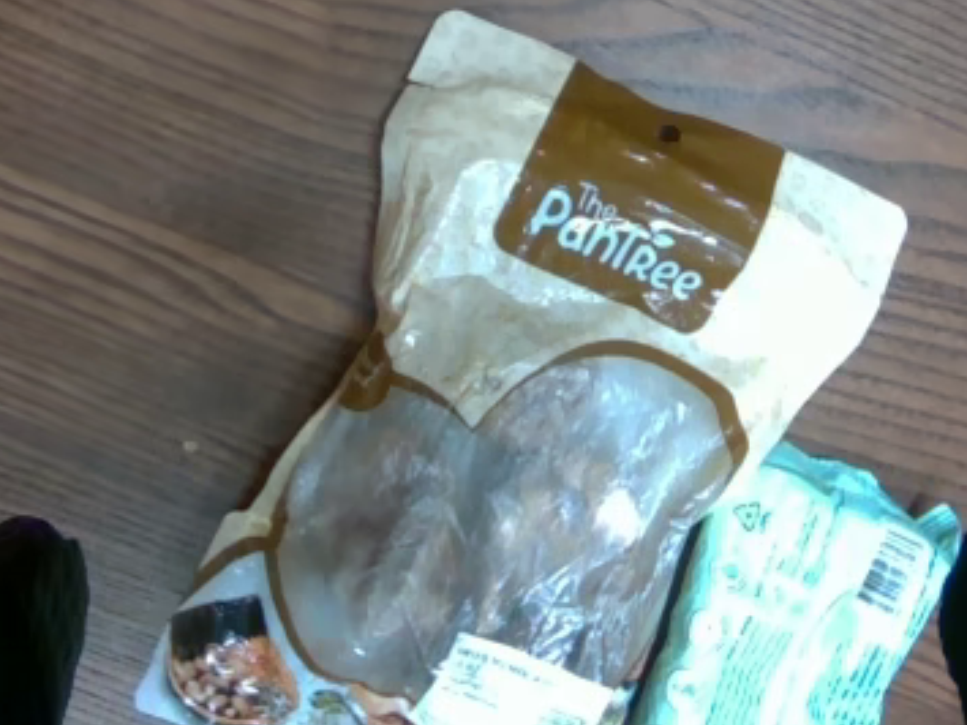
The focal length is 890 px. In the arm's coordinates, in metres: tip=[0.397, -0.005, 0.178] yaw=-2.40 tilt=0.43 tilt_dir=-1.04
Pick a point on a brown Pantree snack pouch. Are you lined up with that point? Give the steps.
Brown Pantree snack pouch: at (627, 273)
Going straight down, the gripper lands at: (446, 362)
Gap right in the image ~ 0.052 m
Gap up in the image ~ 0.024 m
Image right, in the arm's axes = (cos(yaw), sin(yaw)) = (cos(-2.40), sin(-2.40)) = (-0.737, -0.675)
Image up, in the arm's axes = (-sin(yaw), cos(yaw)) = (0.675, -0.737)
Move = gap right * image right + gap up * image up = 0.052 * (-0.737, -0.675) + 0.024 * (0.675, -0.737) = (-0.022, -0.053) m
New position = tip + move = (0.397, -0.005) + (-0.022, -0.053) = (0.375, -0.058) m
Length of the move = sqrt((-0.022)**2 + (-0.053)**2) = 0.057 m
Lined up (within 0.02 m)? 0.057 >= 0.02, so no
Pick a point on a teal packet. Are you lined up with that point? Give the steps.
Teal packet: at (815, 571)
Going straight down, the gripper lands at: (446, 362)
Gap right in the image ~ 0.114 m
Gap up in the image ~ -0.066 m
Image right, in the arm's axes = (cos(yaw), sin(yaw)) = (cos(-2.40), sin(-2.40)) = (-0.737, -0.675)
Image up, in the arm's axes = (-sin(yaw), cos(yaw)) = (0.675, -0.737)
Move = gap right * image right + gap up * image up = 0.114 * (-0.737, -0.675) + (-0.066) * (0.675, -0.737) = (-0.129, -0.028) m
New position = tip + move = (0.397, -0.005) + (-0.129, -0.028) = (0.268, -0.033) m
Length of the move = sqrt((-0.129)**2 + (-0.028)**2) = 0.132 m
Lined up (within 0.02 m)? 0.132 >= 0.02, so no
